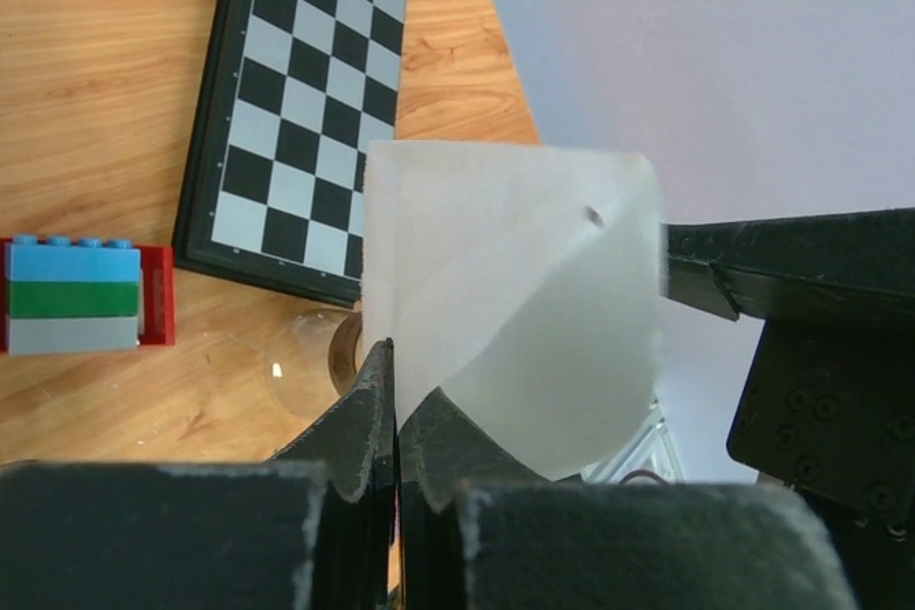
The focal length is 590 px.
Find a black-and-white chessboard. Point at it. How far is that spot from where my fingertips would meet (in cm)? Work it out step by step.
Where the fingertips would meet: at (396, 356), depth: about 14.9 cm
Black-and-white chessboard: at (300, 76), depth: about 46.1 cm
Forward = object depth - fingertip depth = 46.1 - 14.9 = 31.2 cm
Right of the fingertips: about -7.8 cm
Down from the fingertips: about -18.2 cm
Straight-line distance = sqrt(forward^2 + right^2 + down^2) = sqrt(31.2^2 + (-7.8)^2 + (-18.2)^2) = 37.0 cm
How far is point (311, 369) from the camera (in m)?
0.466
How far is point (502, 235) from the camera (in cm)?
12.4
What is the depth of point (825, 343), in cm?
13.8
